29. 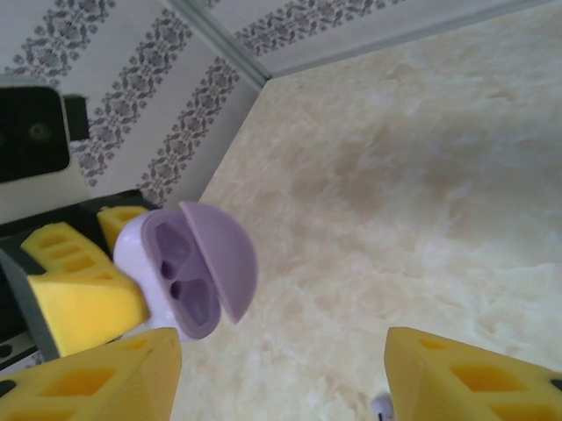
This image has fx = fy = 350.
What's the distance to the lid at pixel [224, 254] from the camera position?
4.8in, roughly.
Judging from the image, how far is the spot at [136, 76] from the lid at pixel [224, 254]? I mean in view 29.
26.2in or so.
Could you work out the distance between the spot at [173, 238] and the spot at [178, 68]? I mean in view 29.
I get 27.0in.
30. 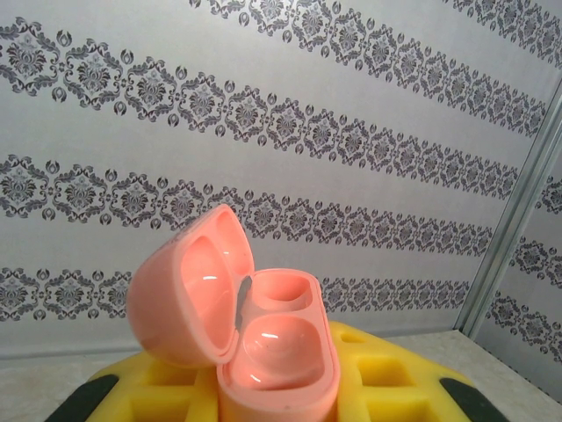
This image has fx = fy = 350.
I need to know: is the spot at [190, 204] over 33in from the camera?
No.
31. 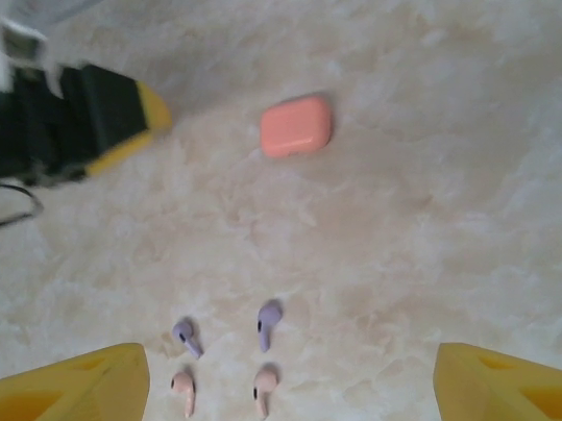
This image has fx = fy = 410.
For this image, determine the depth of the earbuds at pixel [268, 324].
Estimated at 11.8in.
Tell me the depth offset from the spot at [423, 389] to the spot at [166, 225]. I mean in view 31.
Looks like 5.1in.
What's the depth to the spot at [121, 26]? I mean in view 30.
Roughly 14.4in from the viewpoint.
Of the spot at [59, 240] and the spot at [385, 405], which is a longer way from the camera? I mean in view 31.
The spot at [59, 240], by depth.
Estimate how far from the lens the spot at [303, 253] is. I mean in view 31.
Roughly 12.2in.
